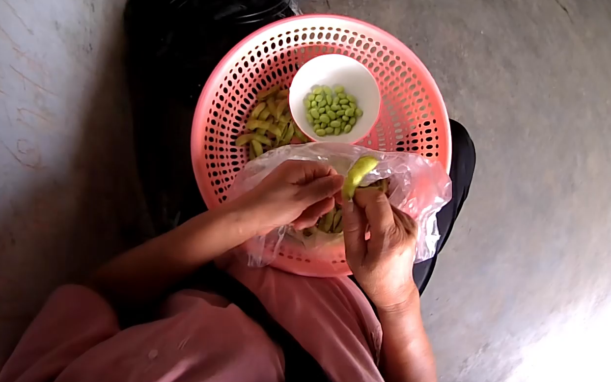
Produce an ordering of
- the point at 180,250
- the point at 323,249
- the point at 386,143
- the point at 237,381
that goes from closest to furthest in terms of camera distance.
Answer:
the point at 237,381, the point at 180,250, the point at 323,249, the point at 386,143

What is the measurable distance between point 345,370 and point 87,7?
0.736 metres

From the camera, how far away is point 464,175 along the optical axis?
1.388ft

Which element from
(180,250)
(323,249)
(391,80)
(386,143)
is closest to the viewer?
(180,250)

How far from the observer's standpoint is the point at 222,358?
0.186 meters

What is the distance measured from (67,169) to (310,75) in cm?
38.9

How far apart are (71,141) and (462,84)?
3.300 ft

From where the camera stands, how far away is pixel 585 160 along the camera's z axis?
2.766ft

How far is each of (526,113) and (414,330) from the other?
3.062 ft

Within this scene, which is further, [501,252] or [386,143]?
[501,252]

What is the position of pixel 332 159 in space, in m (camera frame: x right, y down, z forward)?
(0.033, -0.038, 0.366)

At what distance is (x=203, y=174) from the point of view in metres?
0.347

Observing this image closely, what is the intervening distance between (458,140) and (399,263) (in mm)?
250

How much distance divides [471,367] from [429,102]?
89.2 cm

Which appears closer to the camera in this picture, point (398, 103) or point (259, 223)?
point (259, 223)

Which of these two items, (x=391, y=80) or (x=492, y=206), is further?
(x=492, y=206)

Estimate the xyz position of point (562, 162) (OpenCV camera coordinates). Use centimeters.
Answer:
(97.8, -7.1, 84.0)

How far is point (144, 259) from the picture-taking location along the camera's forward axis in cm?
29.5

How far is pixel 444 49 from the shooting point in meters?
0.821

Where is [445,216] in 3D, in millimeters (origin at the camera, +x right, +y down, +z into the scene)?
(207, 42, 415)

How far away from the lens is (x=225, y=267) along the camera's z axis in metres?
0.355

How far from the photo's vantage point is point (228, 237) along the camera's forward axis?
0.304 m

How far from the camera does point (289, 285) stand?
1.098 ft
